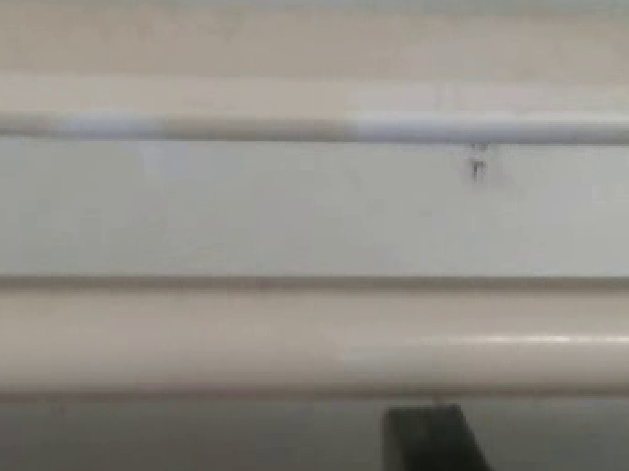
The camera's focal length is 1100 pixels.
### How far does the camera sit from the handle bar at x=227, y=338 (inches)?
6.5 in.

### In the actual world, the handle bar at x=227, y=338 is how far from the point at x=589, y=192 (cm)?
19.4 cm.

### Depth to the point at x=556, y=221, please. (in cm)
32.7 cm.

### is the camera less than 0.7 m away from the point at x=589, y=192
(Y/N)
Y.

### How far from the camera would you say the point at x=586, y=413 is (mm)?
305 mm.

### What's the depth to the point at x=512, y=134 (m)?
0.164 m.

